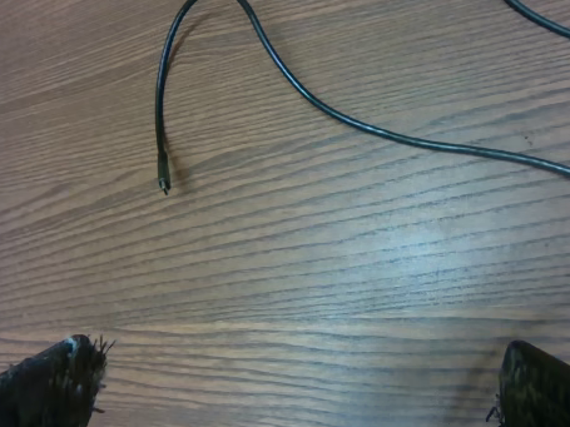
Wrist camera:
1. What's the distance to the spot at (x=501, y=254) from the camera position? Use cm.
22.1 cm
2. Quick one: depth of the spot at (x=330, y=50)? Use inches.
11.2 in
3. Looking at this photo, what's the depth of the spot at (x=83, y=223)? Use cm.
33.9 cm
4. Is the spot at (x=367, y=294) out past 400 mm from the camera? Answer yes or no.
no
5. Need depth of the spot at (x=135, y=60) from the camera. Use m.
0.350 m
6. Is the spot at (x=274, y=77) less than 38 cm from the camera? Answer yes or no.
yes
